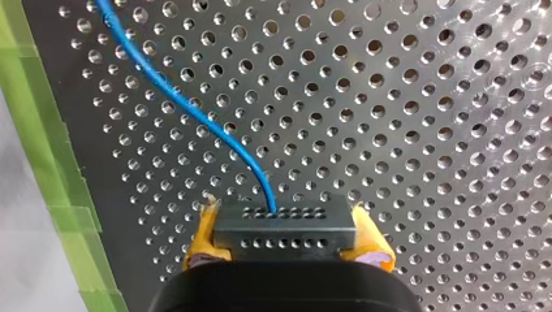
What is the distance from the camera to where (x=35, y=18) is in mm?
256

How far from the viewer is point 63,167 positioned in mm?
307

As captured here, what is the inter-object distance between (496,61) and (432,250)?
0.460ft

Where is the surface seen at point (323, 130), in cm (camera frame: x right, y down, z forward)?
(3.1, -2.4, 26.3)

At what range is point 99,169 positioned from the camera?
0.302 meters

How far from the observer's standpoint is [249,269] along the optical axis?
8.5 centimetres

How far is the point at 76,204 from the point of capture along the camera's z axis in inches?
12.67

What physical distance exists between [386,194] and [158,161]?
0.169 m

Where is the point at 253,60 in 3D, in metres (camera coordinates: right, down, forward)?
(-0.016, -0.068, 0.249)

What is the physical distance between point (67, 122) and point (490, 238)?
0.318 m

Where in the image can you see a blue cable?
(189,108)

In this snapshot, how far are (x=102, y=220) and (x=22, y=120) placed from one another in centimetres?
9.6

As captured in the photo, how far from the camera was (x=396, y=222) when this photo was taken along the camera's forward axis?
0.287 m

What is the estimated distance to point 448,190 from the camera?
271 millimetres

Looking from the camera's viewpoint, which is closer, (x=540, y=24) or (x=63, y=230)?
(x=540, y=24)

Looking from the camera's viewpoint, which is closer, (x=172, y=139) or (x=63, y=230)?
(x=172, y=139)

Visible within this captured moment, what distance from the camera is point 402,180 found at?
27.2cm

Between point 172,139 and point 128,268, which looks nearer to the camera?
point 172,139
